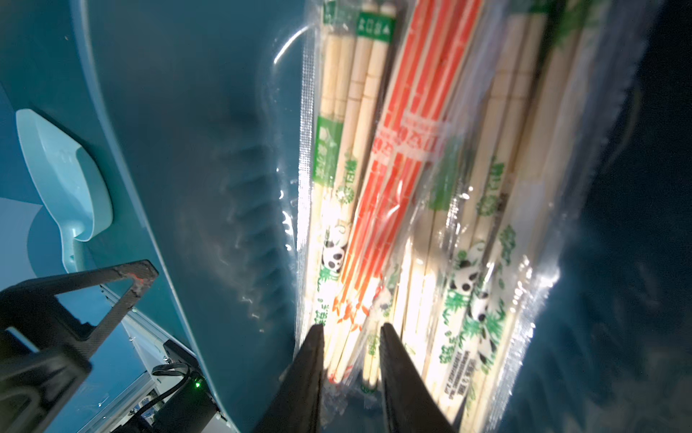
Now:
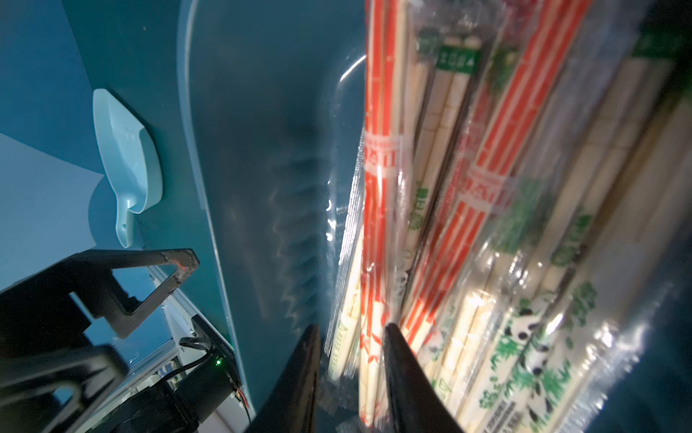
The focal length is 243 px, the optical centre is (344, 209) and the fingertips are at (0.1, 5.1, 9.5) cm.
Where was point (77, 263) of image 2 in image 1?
[12, 294]
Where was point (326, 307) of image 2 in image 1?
[294, 298]
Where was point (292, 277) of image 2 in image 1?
[253, 272]
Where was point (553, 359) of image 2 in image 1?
[491, 303]
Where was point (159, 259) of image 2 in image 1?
[112, 276]
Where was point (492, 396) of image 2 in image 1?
[449, 349]
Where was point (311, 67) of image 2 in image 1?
[241, 51]
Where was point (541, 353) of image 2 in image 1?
[482, 300]
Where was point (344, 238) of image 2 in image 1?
[299, 222]
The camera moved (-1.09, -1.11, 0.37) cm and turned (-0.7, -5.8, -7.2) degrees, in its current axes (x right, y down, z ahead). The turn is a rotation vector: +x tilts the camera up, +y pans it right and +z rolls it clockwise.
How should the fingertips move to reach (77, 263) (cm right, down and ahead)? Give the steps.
Same point in image 1: (12, 294)
Lens distortion: small, but non-square pixels can throw off triangulation
Depth ≈ 15.7 cm
Right of the camera ≈ -17.4 cm
Down from the camera ≈ 3.3 cm
From the fingertips = (right, down, depth) - fingertips = (-17.4, 3.3, 15.7) - (0.1, 5.1, 9.5) = (-17.5, -1.8, 6.2) cm
Is that point where the fingertips would close? no
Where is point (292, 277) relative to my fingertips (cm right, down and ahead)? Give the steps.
Same point in image 1: (253, 272)
Lens distortion: small
With the camera's turn undone = (253, 272) rotated by (0.7, 5.8, 7.2) degrees = (274, 257)
Disparity in y = 257 - 277 = -20 px
Pixels from centre = 257 - 209 = 48 px
Depth = (focal length * move down - pixels from centre * move ahead) / disparity = (243 * (-1.11) - 48 * 0.37) / (-20) = (-269.73 - 17.76) / (-20) = -287.49 / (-20) = 14.4 cm
Right of the camera ≈ -3.1 cm
Down from the camera ≈ 3.8 cm
From the fingertips = (right, down, depth) - fingertips = (-3.1, 3.8, 14.4) - (0.1, 5.1, 9.5) = (-3.2, -1.3, 4.9) cm
Is that point where the fingertips would close? no
